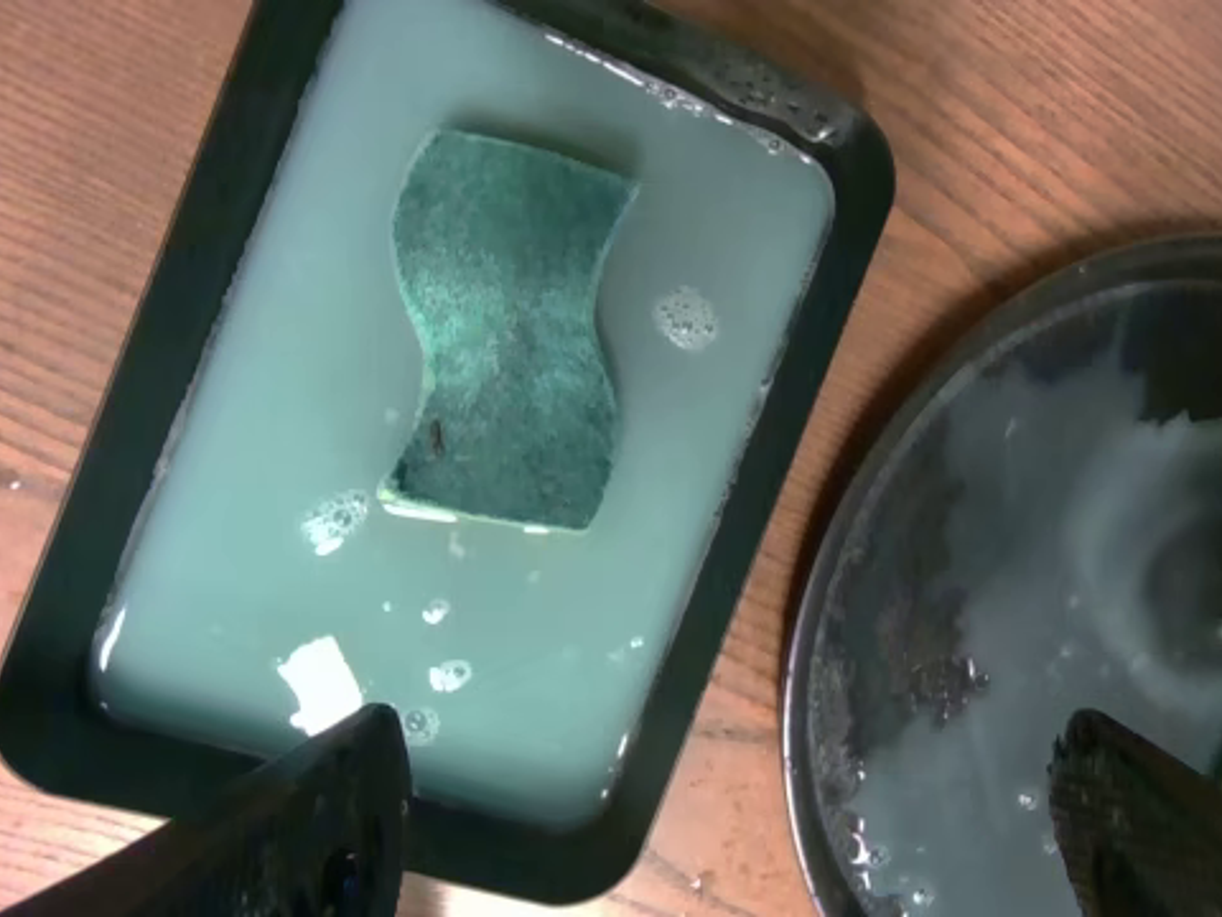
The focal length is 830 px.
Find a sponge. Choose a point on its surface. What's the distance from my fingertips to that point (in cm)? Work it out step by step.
Where the fingertips would meet: pixel (723, 753), depth ≈ 9.5 cm
Sponge: pixel (510, 332), depth ≈ 24.9 cm
Forward = object depth − fingertip depth = 24.9 − 9.5 = 15.4 cm
Right of the fingertips ≈ -6.6 cm
Down from the fingertips ≈ -7.2 cm
Total distance = √(forward² + right² + down²) = √(15.4² + (-6.6)² + (-7.2)²) = 18.2 cm
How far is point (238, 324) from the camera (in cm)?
25.3
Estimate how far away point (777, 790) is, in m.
0.32
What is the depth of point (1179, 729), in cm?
35.7
